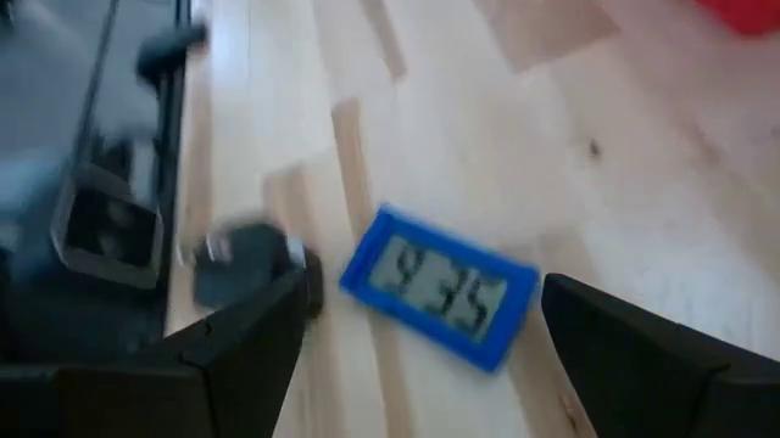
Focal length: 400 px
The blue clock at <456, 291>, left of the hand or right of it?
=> Right.
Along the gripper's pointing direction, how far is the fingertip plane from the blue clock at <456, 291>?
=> Approximately 2.0 centimetres.
